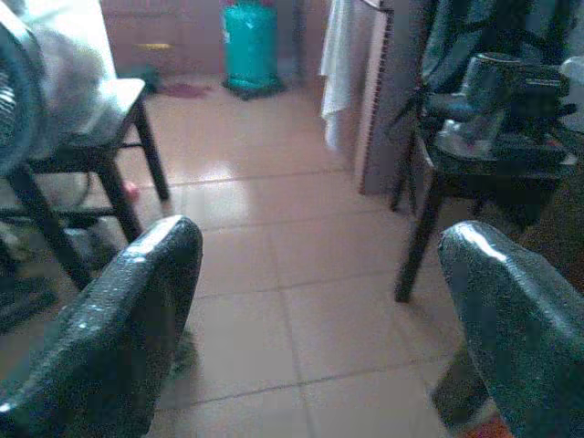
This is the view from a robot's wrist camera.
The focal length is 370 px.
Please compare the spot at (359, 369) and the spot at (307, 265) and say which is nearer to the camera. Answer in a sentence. Of the spot at (307, 265) and the spot at (359, 369), the one nearer the lens is the spot at (359, 369).
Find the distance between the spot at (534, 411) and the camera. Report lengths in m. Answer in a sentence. The camera is separated from the spot at (534, 411) by 0.066 metres.
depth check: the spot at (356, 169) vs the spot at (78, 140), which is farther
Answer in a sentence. From the camera's viewpoint, the farther of the spot at (356, 169) and the spot at (78, 140) is the spot at (356, 169).
